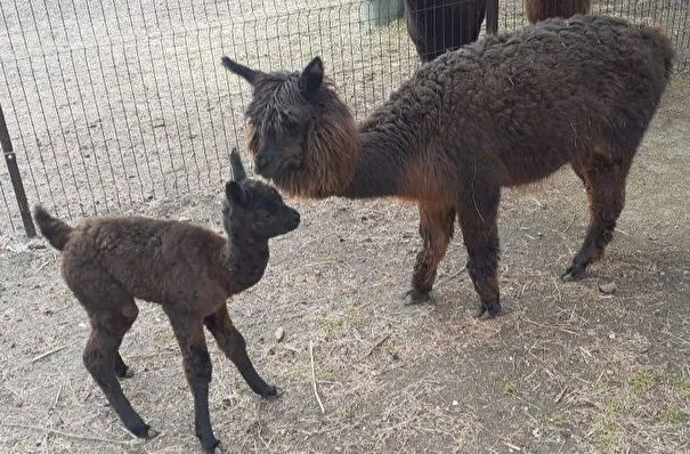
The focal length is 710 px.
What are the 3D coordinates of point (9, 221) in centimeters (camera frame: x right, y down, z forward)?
(-253, -4, 536)

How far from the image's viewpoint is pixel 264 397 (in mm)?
3561

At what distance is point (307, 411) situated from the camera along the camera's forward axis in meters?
3.48

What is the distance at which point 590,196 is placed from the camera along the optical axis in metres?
4.29

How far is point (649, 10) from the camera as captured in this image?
766 cm

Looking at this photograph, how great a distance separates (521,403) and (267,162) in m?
1.66

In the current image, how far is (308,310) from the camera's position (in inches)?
165

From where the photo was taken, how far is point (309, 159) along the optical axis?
3.26m

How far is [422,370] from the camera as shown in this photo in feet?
12.1

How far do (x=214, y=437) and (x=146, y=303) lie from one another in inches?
52.5

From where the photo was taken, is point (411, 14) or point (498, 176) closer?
point (498, 176)

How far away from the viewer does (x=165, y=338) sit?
13.2 feet

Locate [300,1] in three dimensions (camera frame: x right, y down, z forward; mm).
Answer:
(-620, -3140, 9914)

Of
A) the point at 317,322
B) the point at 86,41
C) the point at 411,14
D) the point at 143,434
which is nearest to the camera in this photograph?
the point at 143,434

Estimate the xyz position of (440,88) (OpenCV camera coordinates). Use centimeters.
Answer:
(48, -70, 359)

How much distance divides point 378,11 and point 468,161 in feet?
19.1

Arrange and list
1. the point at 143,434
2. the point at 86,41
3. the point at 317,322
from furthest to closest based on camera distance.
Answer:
the point at 86,41
the point at 317,322
the point at 143,434

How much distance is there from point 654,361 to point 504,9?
5.86 metres

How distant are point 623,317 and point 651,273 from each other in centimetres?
52

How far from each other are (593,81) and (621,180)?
0.71 meters

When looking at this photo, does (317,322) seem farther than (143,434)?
Yes

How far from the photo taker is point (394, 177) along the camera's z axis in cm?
355

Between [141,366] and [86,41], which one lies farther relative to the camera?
[86,41]
